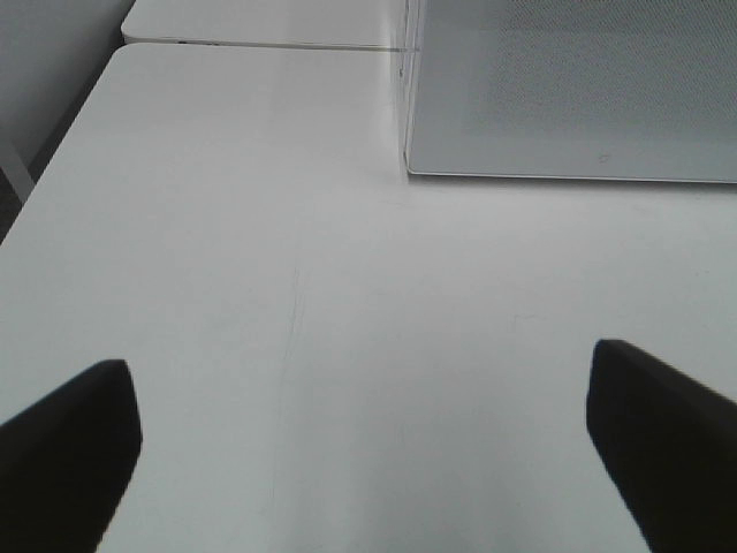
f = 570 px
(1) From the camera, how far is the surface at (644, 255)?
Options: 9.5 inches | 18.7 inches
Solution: 18.7 inches
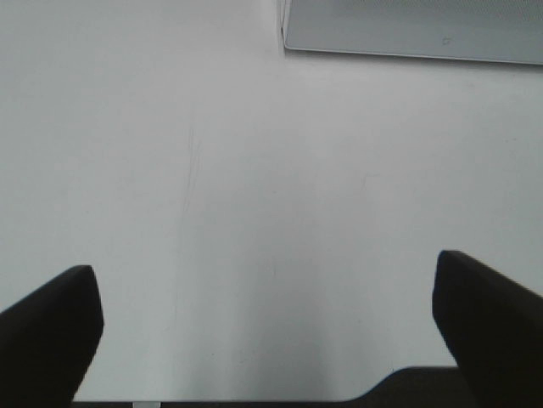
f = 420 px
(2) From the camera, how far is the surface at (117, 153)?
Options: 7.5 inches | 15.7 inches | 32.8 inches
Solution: 15.7 inches
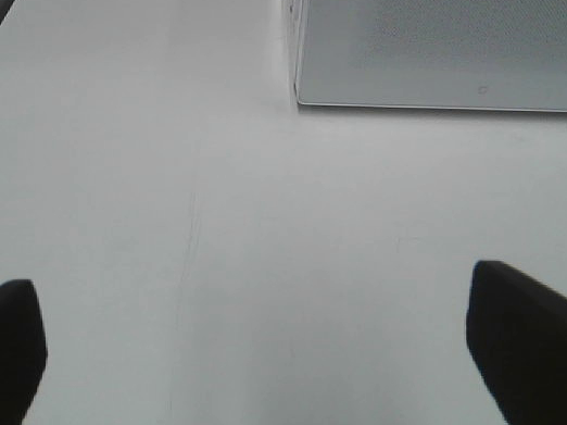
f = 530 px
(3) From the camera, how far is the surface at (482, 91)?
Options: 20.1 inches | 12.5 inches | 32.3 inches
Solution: 20.1 inches
